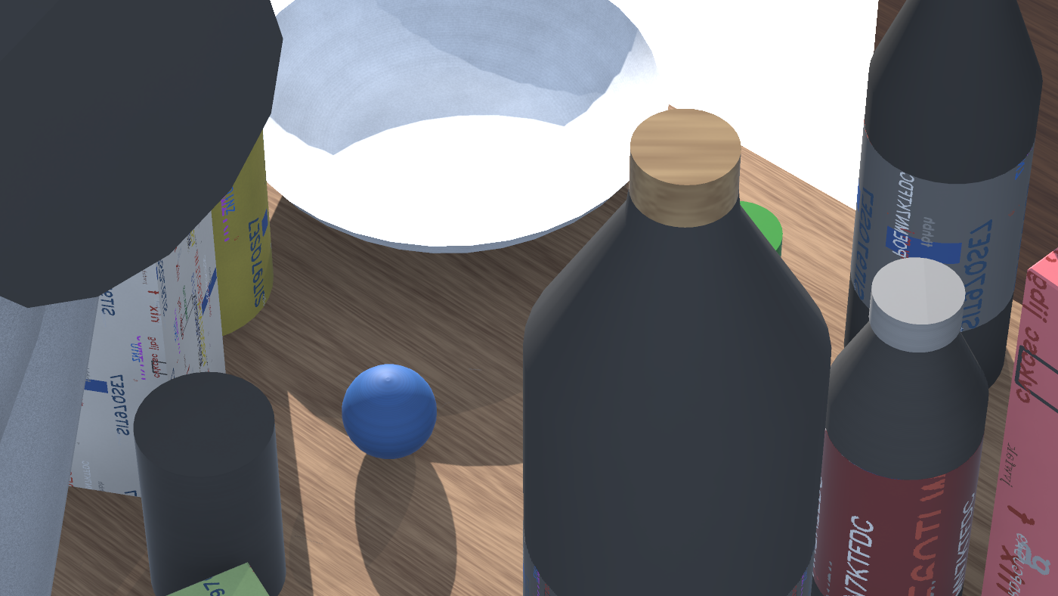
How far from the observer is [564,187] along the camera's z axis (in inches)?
54.96

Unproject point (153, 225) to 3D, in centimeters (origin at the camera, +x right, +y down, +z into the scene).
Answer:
(-8.4, -1.6, 81.0)

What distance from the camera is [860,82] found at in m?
2.73

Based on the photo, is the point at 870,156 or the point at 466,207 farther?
the point at 466,207

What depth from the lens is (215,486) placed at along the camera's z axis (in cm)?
120.2

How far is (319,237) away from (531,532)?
0.35m

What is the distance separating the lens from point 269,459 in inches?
47.78

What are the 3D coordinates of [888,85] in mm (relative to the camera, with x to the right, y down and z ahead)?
(123, -72, 1233)

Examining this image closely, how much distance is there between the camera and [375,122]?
1426 millimetres

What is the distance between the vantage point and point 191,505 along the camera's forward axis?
1.21m

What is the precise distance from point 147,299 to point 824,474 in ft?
0.77

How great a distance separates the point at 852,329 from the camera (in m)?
1.32

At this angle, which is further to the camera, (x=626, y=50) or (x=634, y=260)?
(x=626, y=50)

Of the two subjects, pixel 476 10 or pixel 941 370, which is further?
pixel 476 10

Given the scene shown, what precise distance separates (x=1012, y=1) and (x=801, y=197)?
0.20m

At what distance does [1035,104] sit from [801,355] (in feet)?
0.86

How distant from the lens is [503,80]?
4.732 feet

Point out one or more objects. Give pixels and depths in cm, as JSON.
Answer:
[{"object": "bottle", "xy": [901, 443], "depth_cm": 116.9}, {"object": "bowl", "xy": [457, 116], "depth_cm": 142.8}]
